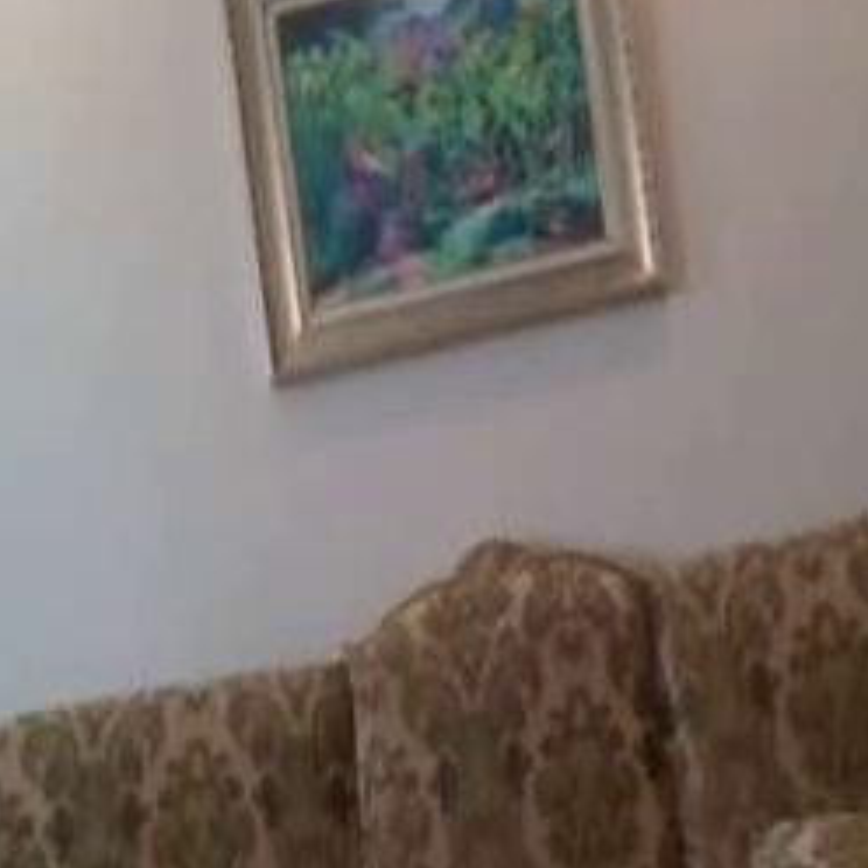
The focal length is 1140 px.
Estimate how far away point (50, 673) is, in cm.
223.6
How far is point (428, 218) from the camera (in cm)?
224.0
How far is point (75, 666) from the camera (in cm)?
222.9
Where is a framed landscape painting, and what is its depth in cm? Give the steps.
Location: (435, 61)
Endpoints: (250, 151), (638, 98)
Size in pixels = √((638 - 250)² + (151 - 98)²) = 392 px
True size ≈ 77.0 cm
Distance from the camera = focal length · true size / size in pixels = 1140 · 77.0 / 392 = 223.9 cm
